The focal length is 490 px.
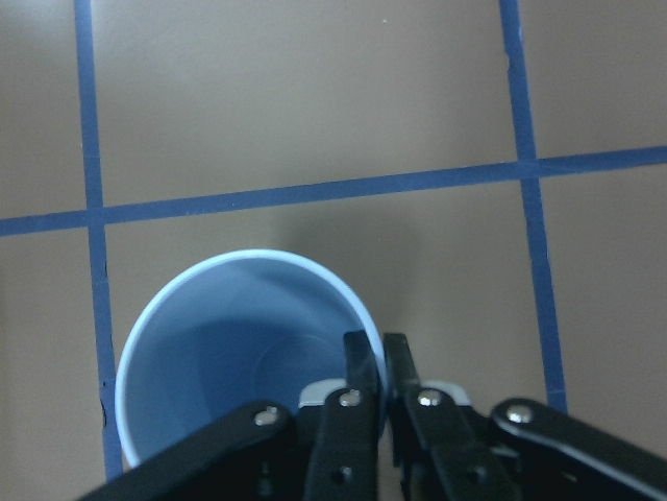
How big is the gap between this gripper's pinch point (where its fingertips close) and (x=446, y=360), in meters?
0.110

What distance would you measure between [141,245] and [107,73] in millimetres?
101

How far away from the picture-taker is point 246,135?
0.272 m

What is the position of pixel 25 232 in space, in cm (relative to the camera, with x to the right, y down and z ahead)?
(-18.1, -0.9, 27.8)

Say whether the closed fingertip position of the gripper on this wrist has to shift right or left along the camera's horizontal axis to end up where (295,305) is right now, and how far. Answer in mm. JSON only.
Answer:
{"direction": "left", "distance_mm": 30}

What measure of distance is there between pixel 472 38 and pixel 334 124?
89 mm

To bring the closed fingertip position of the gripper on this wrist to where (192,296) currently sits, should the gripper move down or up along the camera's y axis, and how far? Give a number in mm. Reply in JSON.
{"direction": "up", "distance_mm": 22}

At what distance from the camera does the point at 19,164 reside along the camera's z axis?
0.280 meters

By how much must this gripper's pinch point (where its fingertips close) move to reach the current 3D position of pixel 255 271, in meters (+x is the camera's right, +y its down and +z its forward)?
(-0.041, -0.031, 0.009)

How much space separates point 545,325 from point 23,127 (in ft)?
1.025

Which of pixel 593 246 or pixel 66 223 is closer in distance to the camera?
pixel 593 246

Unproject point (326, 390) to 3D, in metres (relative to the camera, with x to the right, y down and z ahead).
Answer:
(-0.004, 0.037, 0.126)

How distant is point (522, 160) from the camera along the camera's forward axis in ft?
0.857

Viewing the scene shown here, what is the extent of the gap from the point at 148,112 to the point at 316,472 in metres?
0.249

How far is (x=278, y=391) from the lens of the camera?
0.759 ft

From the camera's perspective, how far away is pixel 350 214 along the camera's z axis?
266 millimetres

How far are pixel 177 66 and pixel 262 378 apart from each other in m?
0.180

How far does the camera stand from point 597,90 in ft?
0.853

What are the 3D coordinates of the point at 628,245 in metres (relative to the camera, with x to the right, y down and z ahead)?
(0.150, -0.002, 0.255)

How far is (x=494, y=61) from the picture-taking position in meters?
0.265

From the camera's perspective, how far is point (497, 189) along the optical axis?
0.261 m

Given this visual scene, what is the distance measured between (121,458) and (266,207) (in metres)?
0.160

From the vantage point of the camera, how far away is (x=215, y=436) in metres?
0.101
